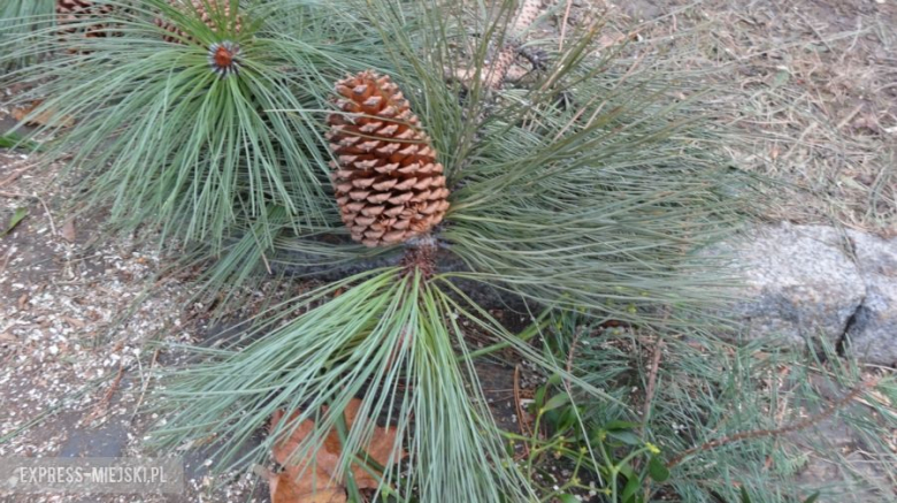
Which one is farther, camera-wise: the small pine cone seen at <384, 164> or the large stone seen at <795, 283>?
the large stone
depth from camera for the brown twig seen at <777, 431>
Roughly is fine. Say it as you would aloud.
ninety-four centimetres
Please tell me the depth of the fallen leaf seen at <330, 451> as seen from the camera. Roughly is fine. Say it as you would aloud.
ninety-seven centimetres
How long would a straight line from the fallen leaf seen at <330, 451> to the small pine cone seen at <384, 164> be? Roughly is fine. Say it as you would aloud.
twenty-six centimetres
